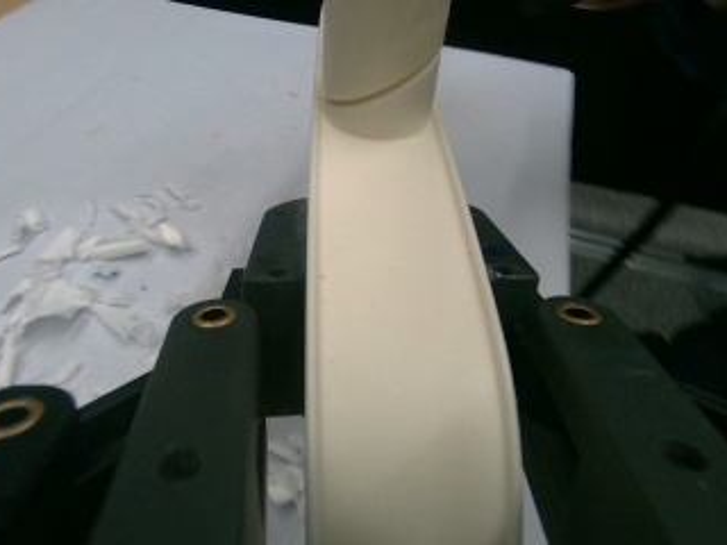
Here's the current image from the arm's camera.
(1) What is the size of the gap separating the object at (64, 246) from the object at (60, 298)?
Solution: 17mm
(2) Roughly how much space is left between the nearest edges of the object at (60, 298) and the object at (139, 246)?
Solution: 19mm
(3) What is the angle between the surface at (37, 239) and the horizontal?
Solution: 0 deg
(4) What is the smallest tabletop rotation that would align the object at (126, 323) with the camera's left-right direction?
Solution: 30 deg
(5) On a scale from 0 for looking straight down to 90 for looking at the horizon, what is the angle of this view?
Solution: 44 deg
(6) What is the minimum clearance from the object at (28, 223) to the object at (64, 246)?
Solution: 11mm
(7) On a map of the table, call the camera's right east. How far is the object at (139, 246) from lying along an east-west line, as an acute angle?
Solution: 19 deg
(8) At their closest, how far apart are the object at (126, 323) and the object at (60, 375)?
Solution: 21mm
